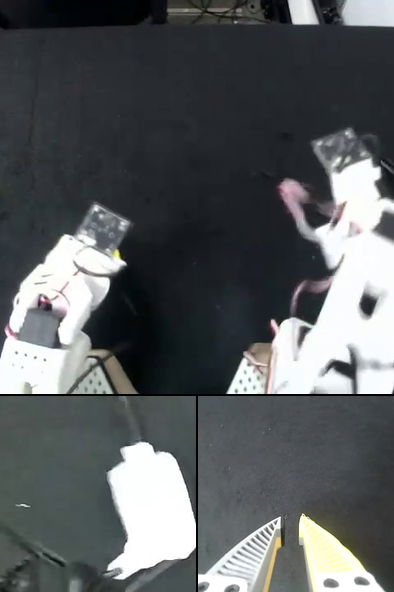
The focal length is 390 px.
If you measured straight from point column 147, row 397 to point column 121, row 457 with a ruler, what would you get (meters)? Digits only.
0.032
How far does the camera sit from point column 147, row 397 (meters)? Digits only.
0.205
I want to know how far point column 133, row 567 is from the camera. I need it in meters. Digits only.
0.219
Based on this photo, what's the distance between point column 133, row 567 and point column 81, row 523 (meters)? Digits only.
0.040
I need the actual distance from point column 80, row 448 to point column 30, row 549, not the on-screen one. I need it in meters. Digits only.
0.058
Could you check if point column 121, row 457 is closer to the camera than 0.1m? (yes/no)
No.
